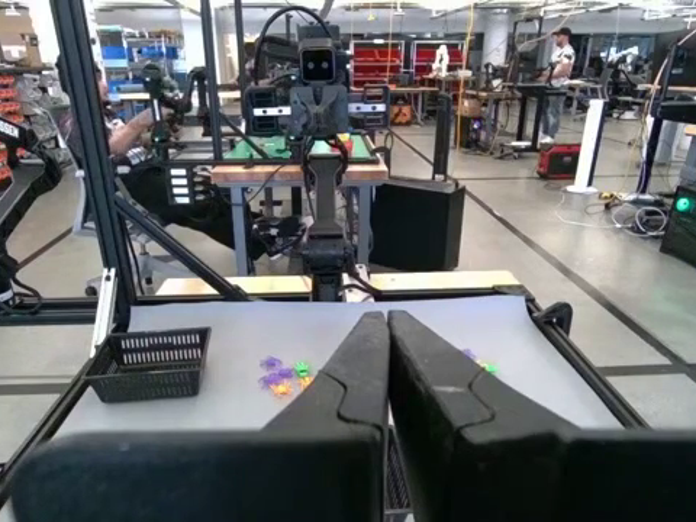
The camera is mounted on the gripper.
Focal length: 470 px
Prompt: Please report the distance between the lens and the surface at [640, 496].
Response: 3.6 cm.

Prompt: Give an estimate of the distance between the surface at [682, 54] and the surface at [245, 357].
Response: 410.1 cm.

Prompt: Estimate the extra distance from the camera to the surface at [15, 138] compared with the surface at [245, 357].
Response: 36.4 cm.

Prompt: Between the surface at [458, 34] and the surface at [541, 374], what's closest to the camera?
Response: The surface at [541, 374].

Prompt: How much is the distance from the surface at [541, 374] to the surface at [458, 34]?
Response: 505.6 cm.

Prompt: how far away is the surface at [640, 496] from the surface at [15, 138]
Response: 131.9 cm.

Prompt: Which is further off, the surface at [41, 341] or the surface at [682, 54]?
Response: The surface at [682, 54].

